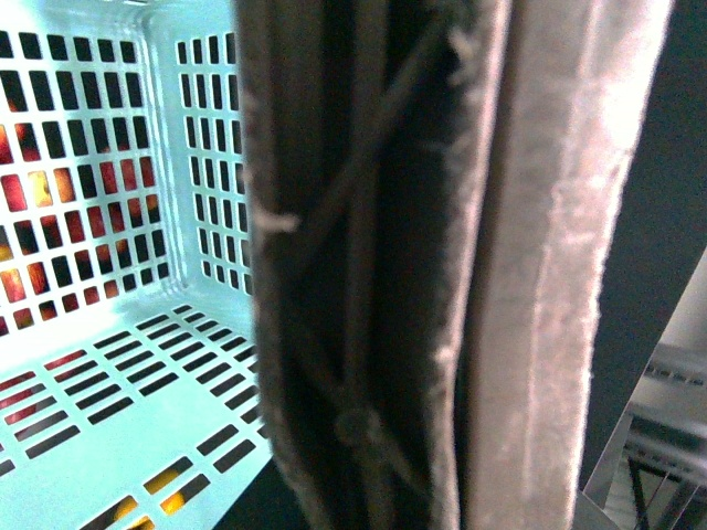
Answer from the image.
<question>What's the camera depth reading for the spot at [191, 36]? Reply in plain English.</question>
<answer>The spot at [191, 36] lies at roughly 27.6 cm from the camera.</answer>
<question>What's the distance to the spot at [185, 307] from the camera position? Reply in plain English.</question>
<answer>The spot at [185, 307] sits 33.3 cm from the camera.</answer>
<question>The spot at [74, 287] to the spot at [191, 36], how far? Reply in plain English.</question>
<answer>Taking depth into account, the spot at [74, 287] and the spot at [191, 36] are 18.3 cm apart.</answer>
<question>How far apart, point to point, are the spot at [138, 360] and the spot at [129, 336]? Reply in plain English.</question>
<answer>The distance separating the spot at [138, 360] and the spot at [129, 336] is roughly 2.8 cm.</answer>
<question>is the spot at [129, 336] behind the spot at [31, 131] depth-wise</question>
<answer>yes</answer>
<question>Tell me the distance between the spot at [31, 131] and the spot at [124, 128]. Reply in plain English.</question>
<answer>As the crow flies, the spot at [31, 131] to the spot at [124, 128] is 5.3 cm.</answer>
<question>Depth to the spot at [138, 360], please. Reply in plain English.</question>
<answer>From where the picture was taken, the spot at [138, 360] is about 28.7 cm away.</answer>
